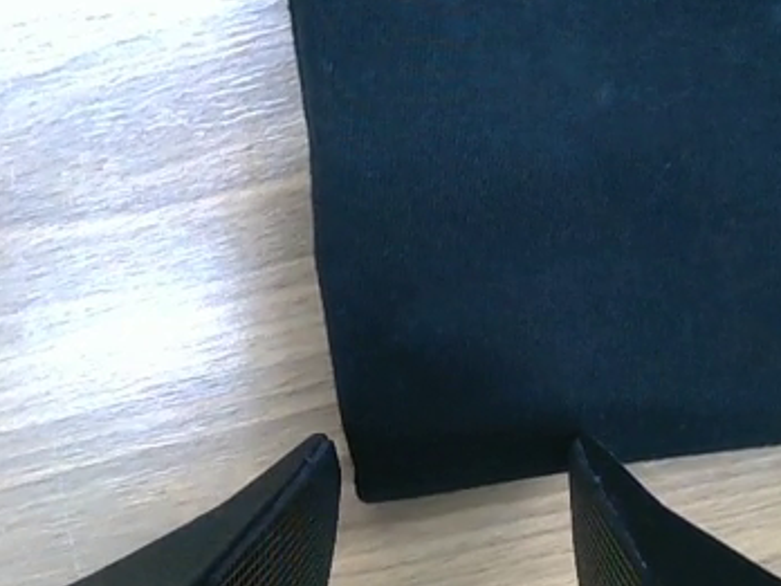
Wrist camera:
Robot, is the black cloth at (741, 120) under 0.036 m from your finger tips?
No.
